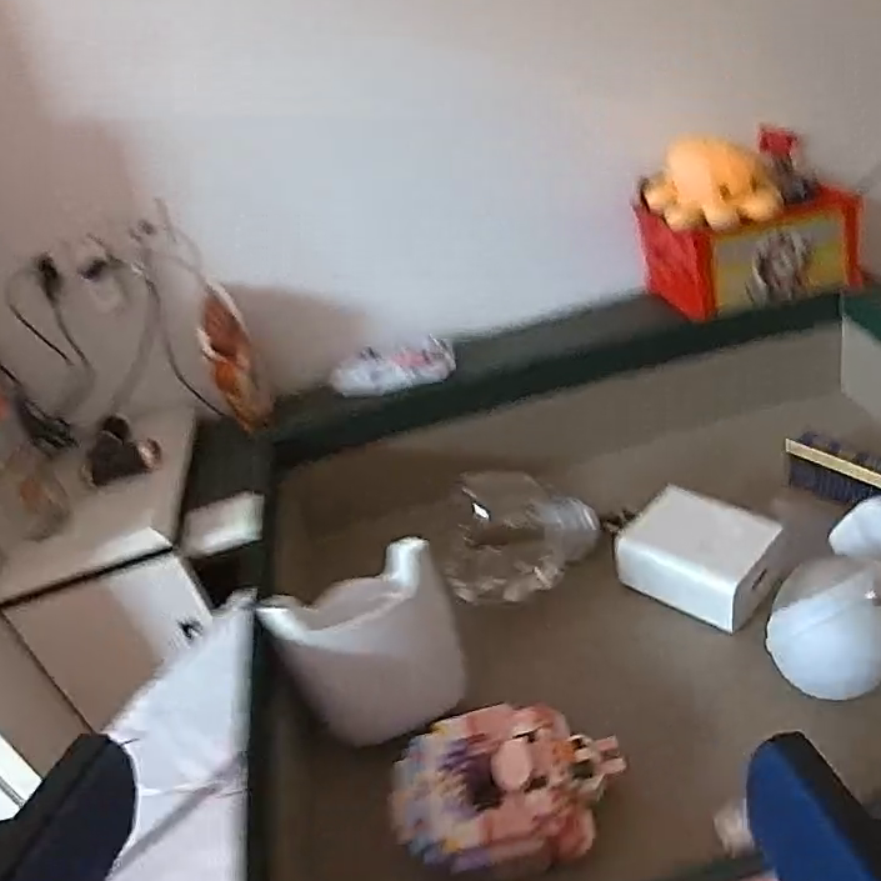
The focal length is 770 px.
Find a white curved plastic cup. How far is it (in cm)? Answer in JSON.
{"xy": [369, 654], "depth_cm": 22.4}
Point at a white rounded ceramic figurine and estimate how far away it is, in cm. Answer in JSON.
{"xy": [870, 606], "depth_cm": 18.4}
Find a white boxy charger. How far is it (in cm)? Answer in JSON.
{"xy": [695, 555], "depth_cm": 24.7}
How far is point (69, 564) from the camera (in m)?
0.952
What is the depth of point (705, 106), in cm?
109.9
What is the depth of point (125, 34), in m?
0.900
